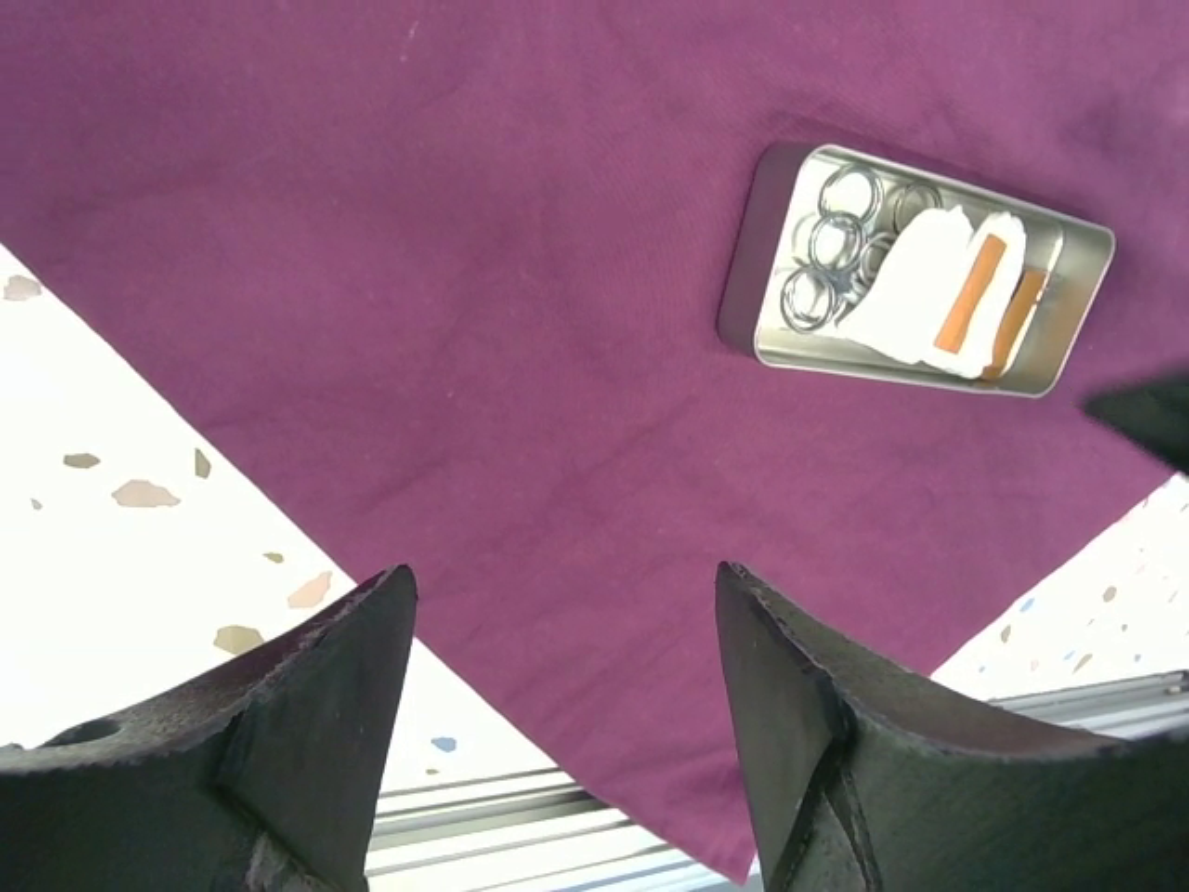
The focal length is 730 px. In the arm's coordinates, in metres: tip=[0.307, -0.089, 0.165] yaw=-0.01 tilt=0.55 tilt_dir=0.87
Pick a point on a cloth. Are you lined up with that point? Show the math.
Cloth: pixel (405, 242)
Spot straight below the gripper: (437, 365)
Offset right in the picture ≈ -0.007 m
Offset up in the picture ≈ 0.046 m
Picture right, in the arm's axes = (cos(yaw), sin(yaw)) = (cos(-0.01), sin(-0.01)) = (1.000, -0.010)
Picture up, in the arm's axes = (-sin(yaw), cos(yaw)) = (0.010, 1.000)
Move = offset right × picture right + offset up × picture up = -0.007 × (1.000, -0.010) + 0.046 × (0.010, 1.000) = (-0.007, 0.046) m
Target = tip + move = (0.307, -0.089) + (-0.007, 0.046) = (0.300, -0.043) m
Length of the move = √((-0.007)² + 0.046²) = 0.047 m
Lined up (within 0.02 m)? 0.047 ≥ 0.02, so no
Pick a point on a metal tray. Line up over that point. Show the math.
Metal tray: pixel (1071, 249)
Spot straight below the gripper: (437, 365)
Offset right in the picture ≈ 0.323 m
Offset up in the picture ≈ 0.028 m
Picture right, in the arm's axes = (cos(yaw), sin(yaw)) = (cos(-0.01), sin(-0.01)) = (1.000, -0.010)
Picture up, in the arm's axes = (-sin(yaw), cos(yaw)) = (0.010, 1.000)
Move = offset right × picture right + offset up × picture up = 0.323 × (1.000, -0.010) + 0.028 × (0.010, 1.000) = (0.323, 0.025) m
Target = tip + move = (0.307, -0.089) + (0.323, 0.025) = (0.630, -0.064) m
Length of the move = √(0.323² + 0.025²) = 0.324 m
Lined up already (within 0.02 m)? 0.324 ≥ 0.02, so no
